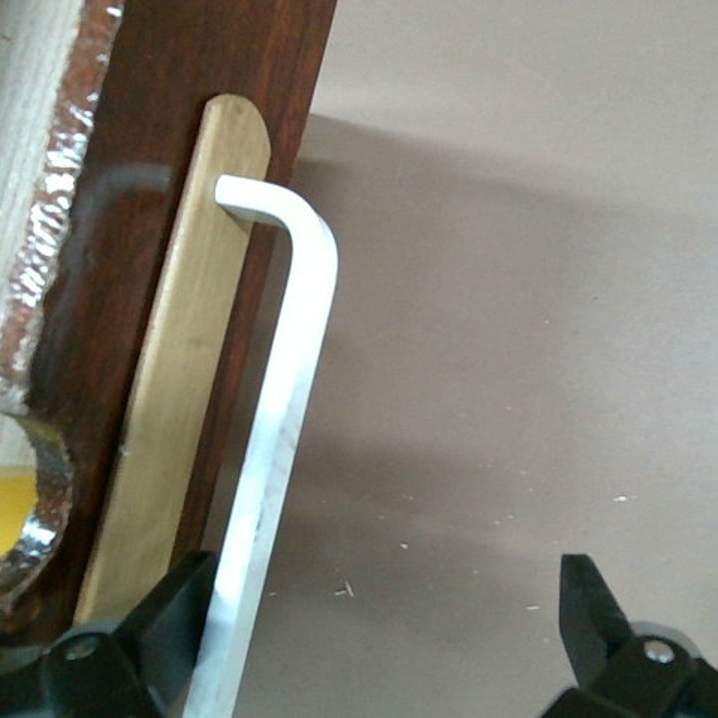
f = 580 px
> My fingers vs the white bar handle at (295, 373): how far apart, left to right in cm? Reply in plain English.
For the white bar handle at (295, 373): 1.9 centimeters to the left.
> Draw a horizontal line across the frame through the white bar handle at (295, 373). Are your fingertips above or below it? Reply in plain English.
The fingertips appear below the white bar handle at (295, 373) in the frame.
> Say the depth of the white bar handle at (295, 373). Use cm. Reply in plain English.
It's about 12.8 centimeters away.
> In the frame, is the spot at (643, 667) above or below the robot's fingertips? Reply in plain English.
In the frame, the spot at (643, 667) is below the robot's fingertips.
